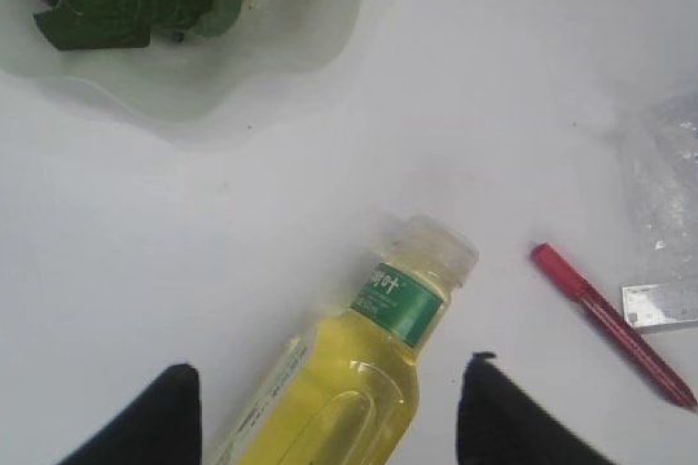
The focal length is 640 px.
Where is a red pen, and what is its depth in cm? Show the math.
Position in the image: (547, 258)
Endpoints: (536, 246), (696, 411)
Size in pixels = sqrt((696 - 536)^2 + (411 - 246)^2) = 230 px
Physical size: about 13.2 cm
Depth = focal length * physical size / size in pixels = 640 * 13.2 / 230 = 36.7 cm
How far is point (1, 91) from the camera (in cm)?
32.1
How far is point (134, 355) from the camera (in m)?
0.33
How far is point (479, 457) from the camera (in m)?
0.11
